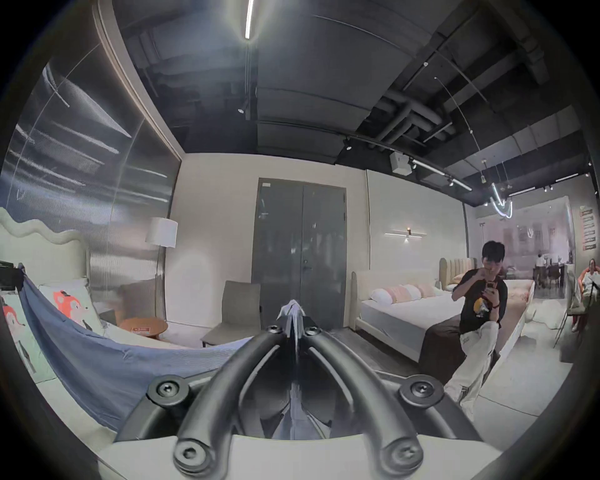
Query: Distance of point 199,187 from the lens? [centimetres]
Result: 239.4 centimetres.
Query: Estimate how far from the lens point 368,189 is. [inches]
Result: 116.3 inches.
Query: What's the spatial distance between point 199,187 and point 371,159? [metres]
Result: 3.135 metres.
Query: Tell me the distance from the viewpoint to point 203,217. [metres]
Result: 2.354 metres.
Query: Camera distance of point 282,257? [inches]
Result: 100.3 inches.
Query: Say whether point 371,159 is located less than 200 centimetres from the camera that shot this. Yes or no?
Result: No.
